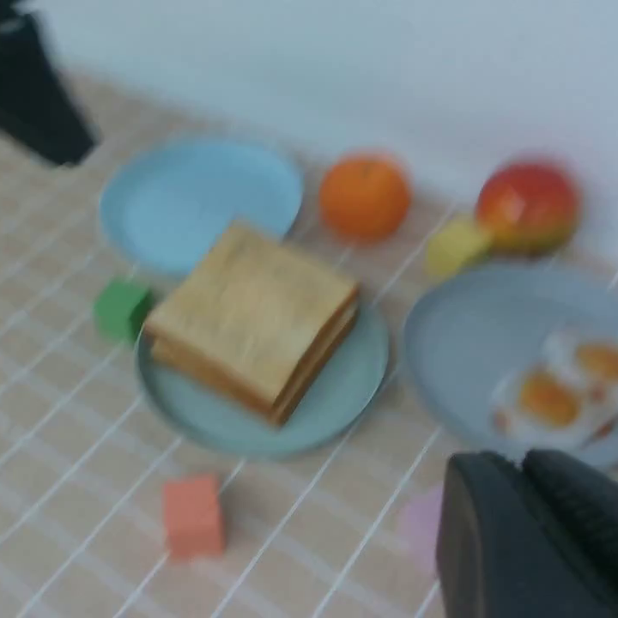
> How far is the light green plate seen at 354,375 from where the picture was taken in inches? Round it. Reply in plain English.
It's about 23 in away.
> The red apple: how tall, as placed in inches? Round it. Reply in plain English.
It stands 3 in high.
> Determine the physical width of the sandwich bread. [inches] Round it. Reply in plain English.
About 5 in across.
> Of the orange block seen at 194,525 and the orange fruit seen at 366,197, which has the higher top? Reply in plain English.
It's the orange fruit.
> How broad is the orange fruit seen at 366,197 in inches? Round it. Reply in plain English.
About 3 in across.
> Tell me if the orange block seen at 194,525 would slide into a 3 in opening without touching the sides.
Yes.
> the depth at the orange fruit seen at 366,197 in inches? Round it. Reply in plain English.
That's 25 in.
